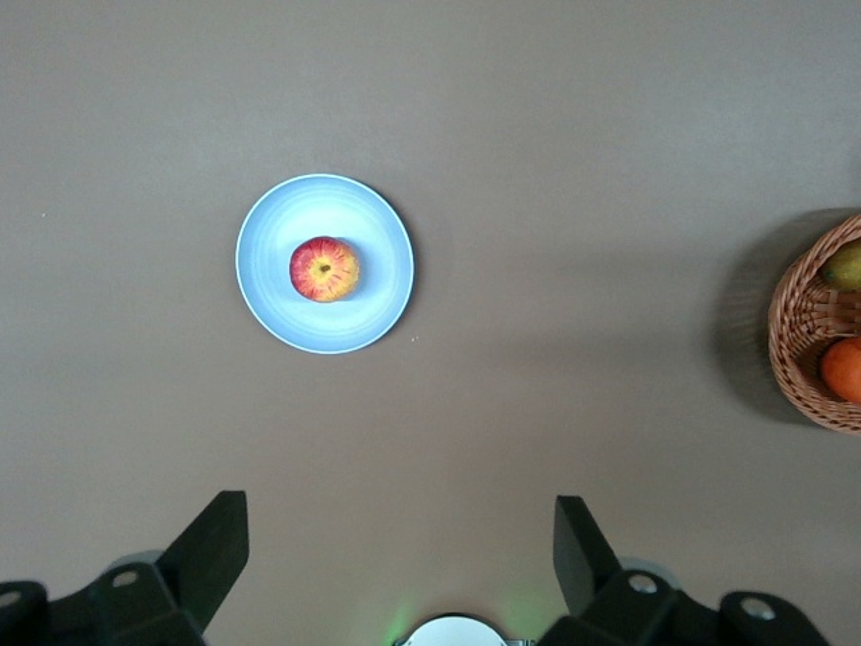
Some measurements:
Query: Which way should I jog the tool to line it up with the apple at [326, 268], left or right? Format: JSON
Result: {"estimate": "left"}
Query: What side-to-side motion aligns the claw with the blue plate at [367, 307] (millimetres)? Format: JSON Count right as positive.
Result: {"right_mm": -67}
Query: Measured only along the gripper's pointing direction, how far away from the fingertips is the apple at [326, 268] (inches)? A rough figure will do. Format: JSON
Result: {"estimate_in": 15}
